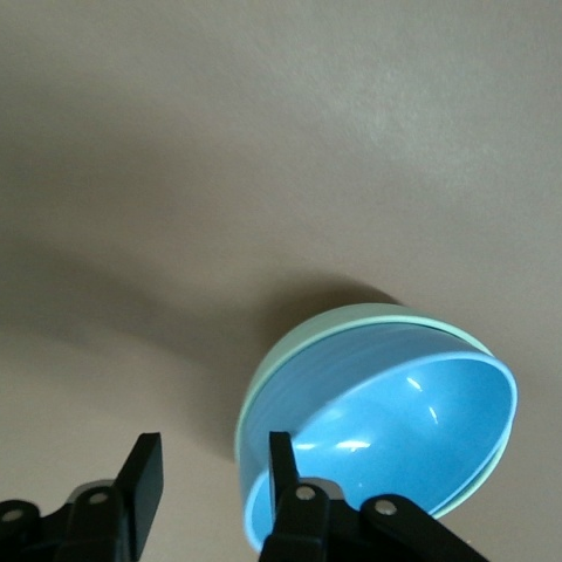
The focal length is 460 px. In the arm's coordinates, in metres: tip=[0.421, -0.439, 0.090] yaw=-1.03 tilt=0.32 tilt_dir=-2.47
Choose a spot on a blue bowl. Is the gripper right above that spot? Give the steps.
Blue bowl: pixel (392, 406)
Spot straight below the gripper: (216, 328)
Offset right in the picture ≈ 0.097 m
Offset up in the picture ≈ -0.043 m
Picture right, in the arm's axes = (cos(yaw), sin(yaw)) = (cos(-1.03), sin(-1.03)) = (0.515, -0.857)
Picture up, in the arm's axes = (-sin(yaw), cos(yaw)) = (0.857, 0.515)
Move = offset right × picture right + offset up × picture up = 0.097 × (0.515, -0.857) + (-0.043) × (0.857, 0.515) = (0.013, -0.105) m
Target = tip + move = (0.421, -0.439) + (0.013, -0.105) = (0.434, -0.544) m
Distance to move = √(0.013² + (-0.105)²) = 0.106 m
Lined up (within 0.02 m)? 0.106 ≥ 0.02, so no
